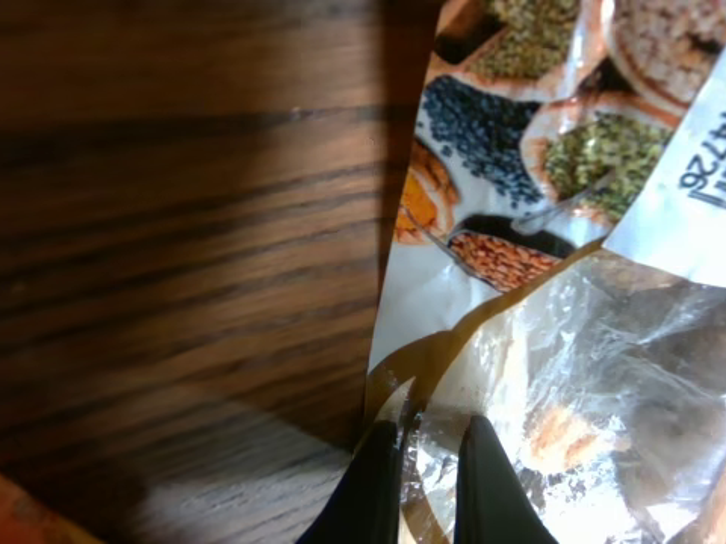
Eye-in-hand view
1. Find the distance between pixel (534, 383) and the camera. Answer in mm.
92 mm, roughly.
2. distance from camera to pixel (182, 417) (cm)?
Approximately 7.4 cm.
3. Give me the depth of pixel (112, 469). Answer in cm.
Estimated at 7.4 cm.
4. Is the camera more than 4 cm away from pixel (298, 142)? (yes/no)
yes
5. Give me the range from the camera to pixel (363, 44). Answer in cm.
6.1 cm, roughly.
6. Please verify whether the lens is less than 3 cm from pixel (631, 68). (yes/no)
no
